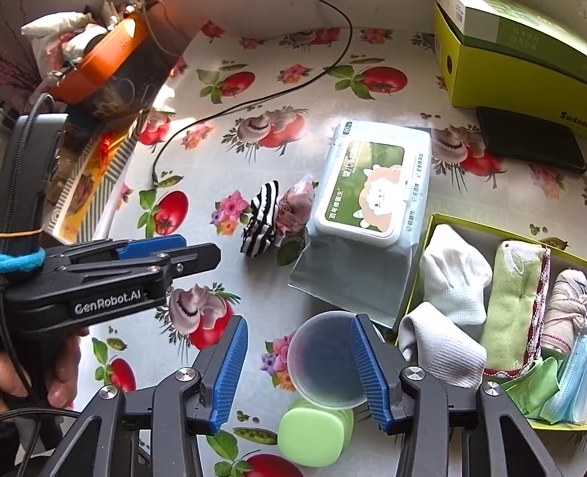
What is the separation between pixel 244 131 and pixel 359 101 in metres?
0.16

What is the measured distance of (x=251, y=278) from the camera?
0.28 metres

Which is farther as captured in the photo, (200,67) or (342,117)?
(200,67)

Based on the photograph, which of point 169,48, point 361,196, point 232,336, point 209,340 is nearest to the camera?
point 232,336

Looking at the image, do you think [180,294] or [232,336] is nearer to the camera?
[232,336]

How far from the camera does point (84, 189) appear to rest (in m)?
0.49

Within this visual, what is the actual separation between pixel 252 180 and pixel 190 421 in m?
0.29

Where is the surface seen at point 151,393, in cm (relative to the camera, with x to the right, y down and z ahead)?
(-4.5, 4.8, 6.7)

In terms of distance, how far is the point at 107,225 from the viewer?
421 millimetres

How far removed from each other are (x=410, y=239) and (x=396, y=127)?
0.362 feet

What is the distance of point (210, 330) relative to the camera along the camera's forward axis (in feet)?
0.89

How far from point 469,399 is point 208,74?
560 millimetres

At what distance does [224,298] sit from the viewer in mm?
277

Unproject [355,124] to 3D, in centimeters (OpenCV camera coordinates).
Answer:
(5.8, -10.7, 23.2)

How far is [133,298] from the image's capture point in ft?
0.36

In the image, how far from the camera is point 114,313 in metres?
0.10

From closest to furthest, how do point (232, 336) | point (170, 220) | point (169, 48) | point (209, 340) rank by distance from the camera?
1. point (232, 336)
2. point (209, 340)
3. point (170, 220)
4. point (169, 48)

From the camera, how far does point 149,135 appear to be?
1.315 feet

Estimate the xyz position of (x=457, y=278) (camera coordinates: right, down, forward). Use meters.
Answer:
(0.125, 0.029, 0.178)

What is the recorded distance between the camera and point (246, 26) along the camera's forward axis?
1.358ft

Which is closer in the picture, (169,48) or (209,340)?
(209,340)

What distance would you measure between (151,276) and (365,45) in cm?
46.7

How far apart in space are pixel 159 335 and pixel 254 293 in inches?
5.67
